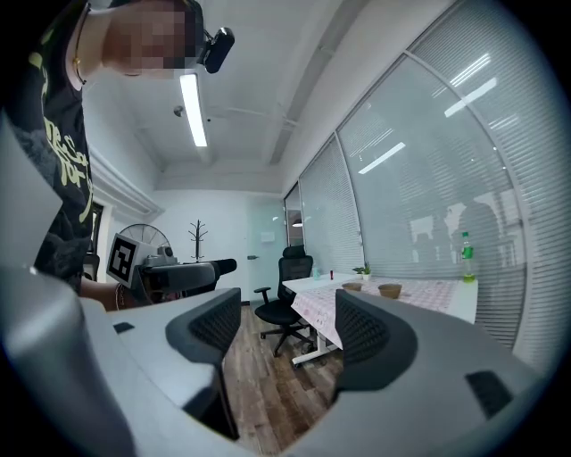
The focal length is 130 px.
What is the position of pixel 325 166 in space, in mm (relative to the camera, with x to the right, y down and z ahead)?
(500, -772, 1615)

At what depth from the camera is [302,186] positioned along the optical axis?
7.455ft

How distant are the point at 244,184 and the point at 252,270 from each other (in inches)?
78.22

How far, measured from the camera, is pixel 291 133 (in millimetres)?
2642

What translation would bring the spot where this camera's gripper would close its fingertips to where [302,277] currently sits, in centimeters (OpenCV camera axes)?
(20.9, 57.1, 147.8)

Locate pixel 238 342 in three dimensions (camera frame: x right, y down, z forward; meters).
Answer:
(-0.574, 1.396, 1.271)

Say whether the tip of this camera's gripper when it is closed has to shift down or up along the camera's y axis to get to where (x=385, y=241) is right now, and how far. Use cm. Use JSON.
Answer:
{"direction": "down", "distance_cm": 6.1}

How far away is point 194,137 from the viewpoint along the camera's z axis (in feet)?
5.388

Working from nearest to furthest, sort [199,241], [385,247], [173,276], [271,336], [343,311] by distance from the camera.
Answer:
[343,311] → [173,276] → [385,247] → [271,336] → [199,241]

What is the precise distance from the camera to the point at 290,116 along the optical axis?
2.207m

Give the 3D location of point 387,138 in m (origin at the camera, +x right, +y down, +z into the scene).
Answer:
(0.772, -0.668, 0.774)

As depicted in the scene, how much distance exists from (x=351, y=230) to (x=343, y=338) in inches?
51.02

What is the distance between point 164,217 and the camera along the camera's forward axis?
2.299 metres

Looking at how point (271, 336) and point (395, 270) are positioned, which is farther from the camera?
point (271, 336)

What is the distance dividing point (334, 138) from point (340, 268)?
150.7 cm

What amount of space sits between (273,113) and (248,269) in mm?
3011

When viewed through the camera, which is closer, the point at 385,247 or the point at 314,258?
the point at 385,247

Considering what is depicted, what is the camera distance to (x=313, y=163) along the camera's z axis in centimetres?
188.6

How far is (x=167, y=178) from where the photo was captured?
252.0 centimetres

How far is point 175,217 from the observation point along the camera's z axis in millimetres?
2370

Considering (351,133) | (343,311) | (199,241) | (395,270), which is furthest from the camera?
(199,241)

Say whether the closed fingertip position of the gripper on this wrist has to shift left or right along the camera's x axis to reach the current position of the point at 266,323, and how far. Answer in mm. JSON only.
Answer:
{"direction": "left", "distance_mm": 298}

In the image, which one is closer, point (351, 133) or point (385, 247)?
point (385, 247)

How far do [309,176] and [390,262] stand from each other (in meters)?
1.640

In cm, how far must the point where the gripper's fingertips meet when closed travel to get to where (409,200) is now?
102.5

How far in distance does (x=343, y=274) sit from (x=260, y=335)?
52.66 inches

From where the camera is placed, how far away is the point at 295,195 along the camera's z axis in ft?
8.989
